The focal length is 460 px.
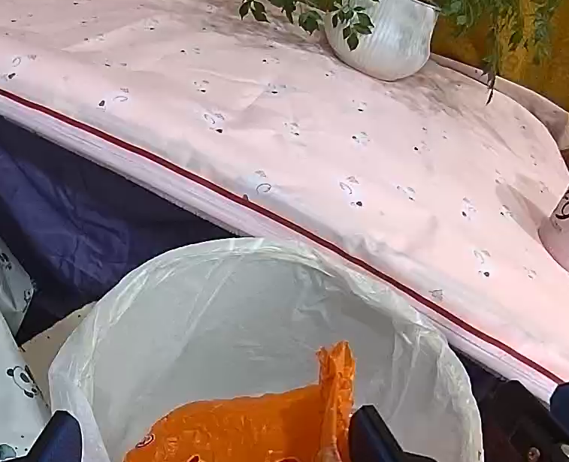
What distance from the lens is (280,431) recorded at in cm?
12.4

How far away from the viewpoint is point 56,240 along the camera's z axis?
65.0 cm

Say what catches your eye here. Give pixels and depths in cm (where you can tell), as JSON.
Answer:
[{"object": "clear plastic bag", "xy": [249, 299]}, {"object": "pink-covered shelf", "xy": [211, 104], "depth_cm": 41.1}]

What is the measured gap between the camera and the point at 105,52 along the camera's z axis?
1.422ft

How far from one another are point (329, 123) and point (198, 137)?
168 millimetres

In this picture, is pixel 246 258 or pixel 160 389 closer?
pixel 246 258

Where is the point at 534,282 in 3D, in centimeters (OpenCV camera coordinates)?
(23.2, 3.9, 37.9)

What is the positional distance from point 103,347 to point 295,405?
0.134m

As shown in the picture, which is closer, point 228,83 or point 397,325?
point 397,325

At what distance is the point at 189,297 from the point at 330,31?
0.480 m

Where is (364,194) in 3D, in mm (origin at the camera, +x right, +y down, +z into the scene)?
(66, -31, 375)

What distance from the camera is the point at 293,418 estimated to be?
12.6 cm

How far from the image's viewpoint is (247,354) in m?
0.381

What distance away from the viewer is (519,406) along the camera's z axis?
14.6 centimetres

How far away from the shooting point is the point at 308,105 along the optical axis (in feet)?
1.574

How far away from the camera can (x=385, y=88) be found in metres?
0.626

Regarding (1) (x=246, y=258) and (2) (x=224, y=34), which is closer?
(1) (x=246, y=258)

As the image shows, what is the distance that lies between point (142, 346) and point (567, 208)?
452mm
